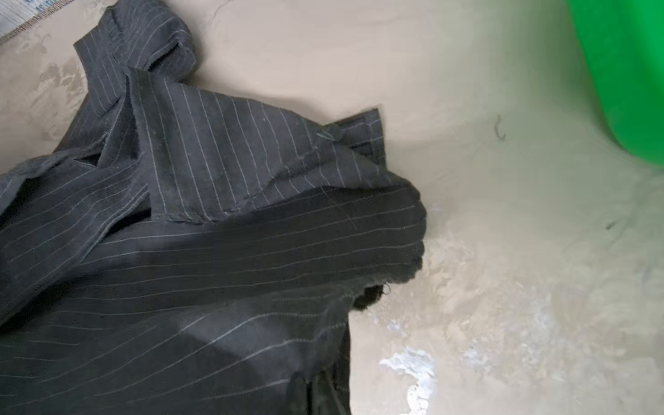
how far away is the spot at pixel (396, 38) from the camera in this shot Approximately 237 mm
the spot at pixel (178, 61) further than 400 mm from cam No
What's the camera depth reading for the spot at pixel (568, 149)? Approximately 194 mm
please estimate depth for the spot at pixel (558, 189) Approximately 192 mm
If I drew a straight line from the spot at pixel (396, 38) to the spot at pixel (558, 189), how long would it be? Approximately 146 mm
What's the camera's distance to the spot at pixel (589, 198)? Approximately 187 mm
What is the direct line distance between the spot at pixel (589, 198) and the spot at pixel (178, 61)? Approximately 329 mm
Looking at this photo, is the spot at pixel (350, 213) farther from the camera than the spot at pixel (129, 255)? No
